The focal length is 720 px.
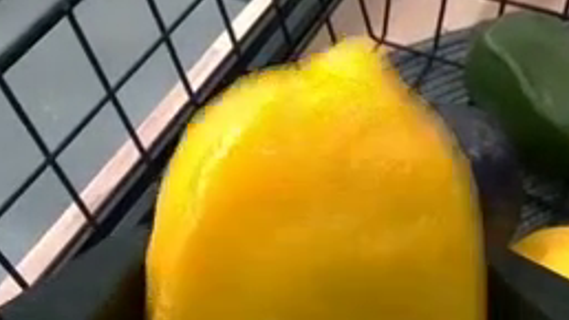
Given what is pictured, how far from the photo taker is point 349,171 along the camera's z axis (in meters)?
0.08

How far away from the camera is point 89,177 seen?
1347mm

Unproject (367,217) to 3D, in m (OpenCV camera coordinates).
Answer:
(0.009, 0.006, 0.079)

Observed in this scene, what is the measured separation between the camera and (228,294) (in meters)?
0.08

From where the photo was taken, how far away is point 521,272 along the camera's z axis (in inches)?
3.55

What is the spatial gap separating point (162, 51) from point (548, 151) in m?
1.31

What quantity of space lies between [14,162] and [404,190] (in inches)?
55.60

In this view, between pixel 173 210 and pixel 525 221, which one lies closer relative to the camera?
pixel 173 210

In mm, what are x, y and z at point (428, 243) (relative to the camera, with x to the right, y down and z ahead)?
(16, 9, 80)

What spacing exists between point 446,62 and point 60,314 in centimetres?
28.6

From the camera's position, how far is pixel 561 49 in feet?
0.94

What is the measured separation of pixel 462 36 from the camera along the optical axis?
0.34m

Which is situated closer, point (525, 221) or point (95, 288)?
point (95, 288)

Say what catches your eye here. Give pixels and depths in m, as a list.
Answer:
- yellow lemon (320,276): 0.078 m

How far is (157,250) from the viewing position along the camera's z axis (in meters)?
0.09

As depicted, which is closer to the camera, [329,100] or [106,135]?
[329,100]

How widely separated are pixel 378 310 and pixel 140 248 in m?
0.03

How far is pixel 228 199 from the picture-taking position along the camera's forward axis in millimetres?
79
